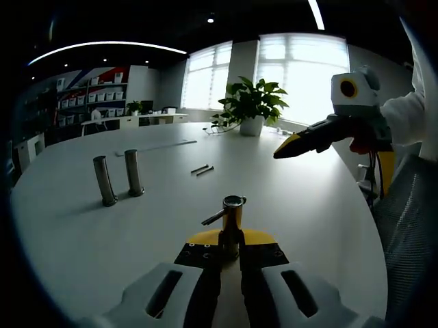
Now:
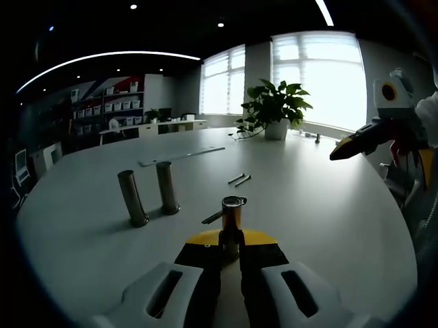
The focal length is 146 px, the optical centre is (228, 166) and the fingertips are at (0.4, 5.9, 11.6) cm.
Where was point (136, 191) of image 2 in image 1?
[107, 174]
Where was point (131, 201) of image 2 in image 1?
[103, 183]
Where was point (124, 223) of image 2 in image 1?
[97, 203]
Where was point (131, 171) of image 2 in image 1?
[104, 156]
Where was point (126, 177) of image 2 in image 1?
[100, 161]
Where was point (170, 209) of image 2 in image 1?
[135, 192]
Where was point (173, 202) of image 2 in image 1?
[138, 186]
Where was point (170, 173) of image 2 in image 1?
[135, 159]
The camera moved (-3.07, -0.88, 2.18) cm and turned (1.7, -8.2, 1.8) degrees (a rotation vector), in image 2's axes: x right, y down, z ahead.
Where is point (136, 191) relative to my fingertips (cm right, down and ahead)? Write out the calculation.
Same point in image 1: (107, 174)
Lens distortion: too large to triangulate
Estimated depth ≈ 13.3 cm
Right of the camera ≈ -9.9 cm
Down from the camera ≈ 2.7 cm
From the fingertips = (right, down, depth) - fingertips = (-9.9, 2.7, 13.3) - (0.4, 5.9, 11.6) = (-10.3, -3.2, 1.7) cm
Between the fingers? no
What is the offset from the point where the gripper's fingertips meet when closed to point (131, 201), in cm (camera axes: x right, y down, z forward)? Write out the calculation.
Same point in image 1: (103, 183)
Lens distortion: too large to triangulate
Estimated depth ≈ 12.8 cm
Right of the camera ≈ -10.4 cm
Down from the camera ≈ 3.8 cm
From the fingertips = (right, down, depth) - fingertips = (-10.4, 3.8, 12.8) - (0.4, 5.9, 11.6) = (-10.8, -2.1, 1.2) cm
Between the fingers? no
